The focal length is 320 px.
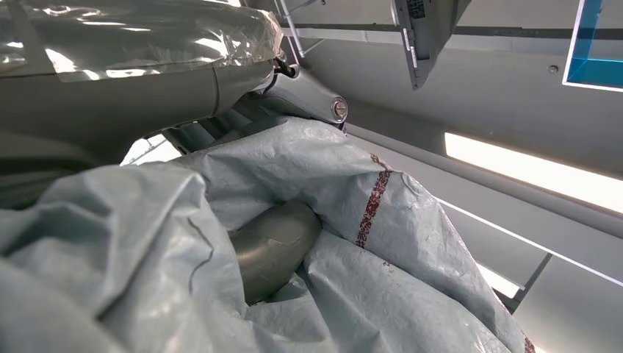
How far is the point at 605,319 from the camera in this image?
6.475ft

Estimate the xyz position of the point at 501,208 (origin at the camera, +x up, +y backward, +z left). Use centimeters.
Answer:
(-25.2, -259.5, -155.6)

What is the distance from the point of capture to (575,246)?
7.161 feet

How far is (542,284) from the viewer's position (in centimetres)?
226.2

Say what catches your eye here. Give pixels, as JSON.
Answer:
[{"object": "grey bag", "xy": [353, 243]}]

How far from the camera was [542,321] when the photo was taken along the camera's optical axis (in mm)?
2121

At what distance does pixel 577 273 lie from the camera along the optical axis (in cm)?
220.3

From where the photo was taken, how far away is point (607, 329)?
1938 mm

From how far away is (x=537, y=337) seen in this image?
207.8cm

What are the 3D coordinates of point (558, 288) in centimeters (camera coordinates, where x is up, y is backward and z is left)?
(-77.5, -219.6, -172.3)

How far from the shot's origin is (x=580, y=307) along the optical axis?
2.073 metres
